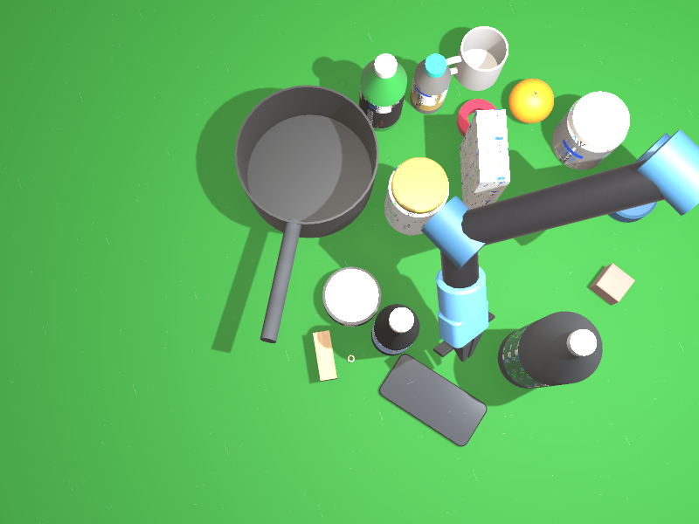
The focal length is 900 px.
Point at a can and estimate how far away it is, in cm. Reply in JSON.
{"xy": [351, 296], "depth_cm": 130.1}
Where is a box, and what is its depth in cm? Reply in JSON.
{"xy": [485, 158], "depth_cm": 119.3}
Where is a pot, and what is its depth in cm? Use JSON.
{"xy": [305, 172], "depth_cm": 136.2}
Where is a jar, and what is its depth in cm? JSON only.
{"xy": [415, 195], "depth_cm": 120.6}
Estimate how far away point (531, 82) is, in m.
1.333
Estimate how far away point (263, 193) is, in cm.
135.6
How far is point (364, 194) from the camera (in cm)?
124.3
